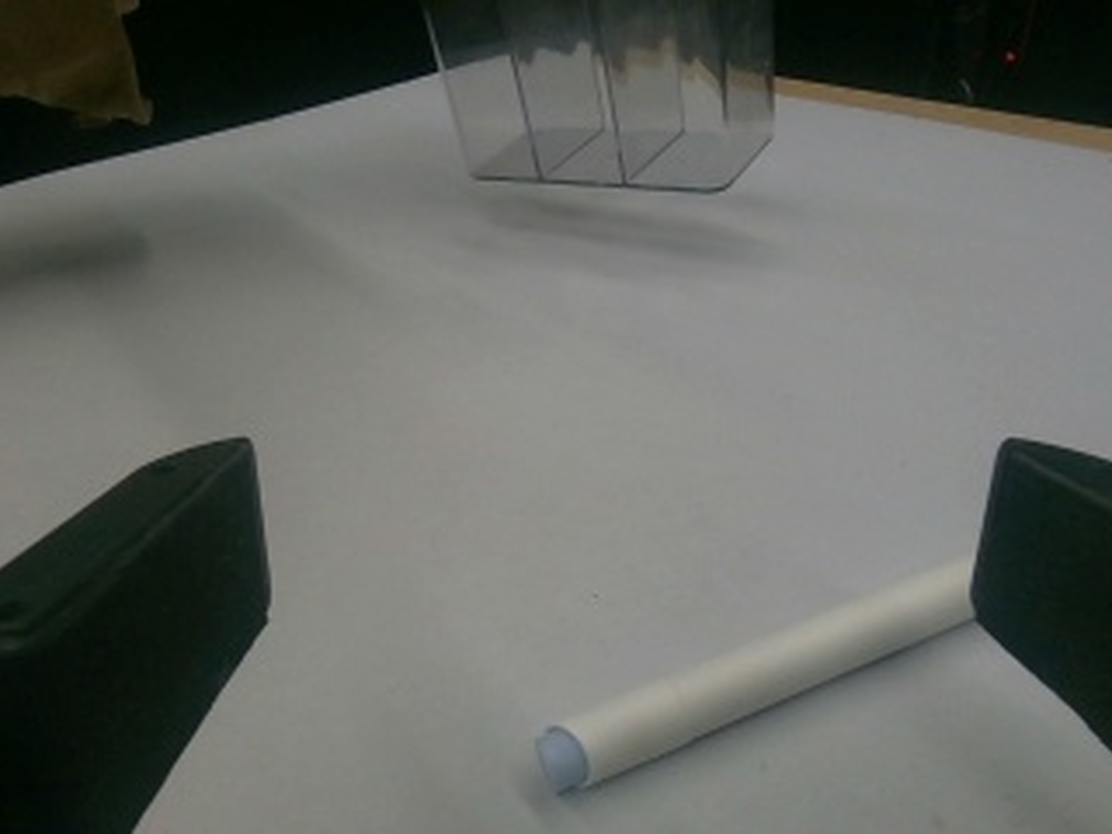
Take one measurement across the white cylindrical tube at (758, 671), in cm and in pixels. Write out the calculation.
Real span ≈ 1.1 cm
Endpoints: (749, 649), (772, 703)
Span in the image = sqrt((772 - 749)^2 + (703 - 649)^2) = 59 px
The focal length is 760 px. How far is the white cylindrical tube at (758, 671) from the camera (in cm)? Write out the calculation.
Distance = focal length * real span / span in the image = 760 * 1.1 / 59 = 14.2 cm
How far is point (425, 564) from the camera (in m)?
0.193
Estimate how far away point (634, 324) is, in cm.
28.1
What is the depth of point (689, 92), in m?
0.305
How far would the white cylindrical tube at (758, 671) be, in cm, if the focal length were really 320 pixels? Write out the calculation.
Distance = focal length * real span / span in the image = 320 * 1.1 / 59 = 6.0 cm
